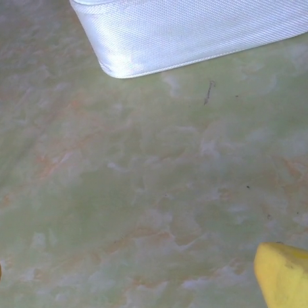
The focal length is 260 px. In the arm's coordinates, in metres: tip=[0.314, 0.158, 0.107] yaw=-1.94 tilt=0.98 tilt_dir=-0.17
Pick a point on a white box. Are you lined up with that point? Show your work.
White box: at (191, 32)
Going straight down, the gripper lands at: (167, 278)
Error right in the image ≈ 0.047 m
Error up in the image ≈ 0.182 m
Image right, in the arm's axes = (cos(yaw), sin(yaw)) = (cos(-1.94), sin(-1.94)) = (-0.361, -0.933)
Image up, in the arm's axes = (-sin(yaw), cos(yaw)) = (0.933, -0.361)
Move = error right × image right + error up × image up = 0.047 × (-0.361, -0.933) + 0.182 × (0.933, -0.361) = (0.153, -0.110) m
Target = tip + move = (0.314, 0.158) + (0.153, -0.110) = (0.467, 0.048) m
Distance to move = √(0.153² + (-0.110)²) = 0.188 m
Lined up (within 0.02 m)? 0.188 ≥ 0.02, so no
